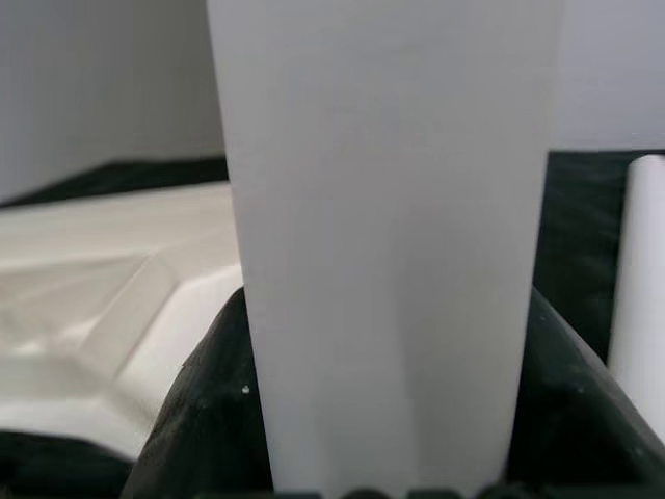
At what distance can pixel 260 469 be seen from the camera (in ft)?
0.199

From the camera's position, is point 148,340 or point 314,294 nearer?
point 314,294

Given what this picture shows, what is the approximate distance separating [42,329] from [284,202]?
274 mm

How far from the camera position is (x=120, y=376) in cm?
22.2

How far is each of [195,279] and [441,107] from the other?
282 millimetres

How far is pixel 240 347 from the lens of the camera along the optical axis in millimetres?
64

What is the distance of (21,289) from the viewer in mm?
277

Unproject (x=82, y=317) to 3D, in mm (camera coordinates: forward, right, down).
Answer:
(273, -163, 50)

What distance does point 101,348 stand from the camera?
241 millimetres

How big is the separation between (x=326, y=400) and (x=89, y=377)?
210 millimetres

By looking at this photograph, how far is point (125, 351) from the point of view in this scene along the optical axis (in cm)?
24.1

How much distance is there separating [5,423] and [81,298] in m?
0.095

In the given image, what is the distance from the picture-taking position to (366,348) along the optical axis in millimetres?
56

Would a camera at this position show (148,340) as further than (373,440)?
Yes

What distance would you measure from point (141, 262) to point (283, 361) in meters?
0.283

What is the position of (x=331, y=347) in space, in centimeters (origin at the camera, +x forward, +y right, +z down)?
(5.6, 0.0, 1.4)

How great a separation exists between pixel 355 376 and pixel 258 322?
15 millimetres

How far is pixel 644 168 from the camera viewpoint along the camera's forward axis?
0.970ft

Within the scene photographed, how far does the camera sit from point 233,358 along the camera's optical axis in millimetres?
63

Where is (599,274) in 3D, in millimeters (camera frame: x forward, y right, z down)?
(248, 160, 20)
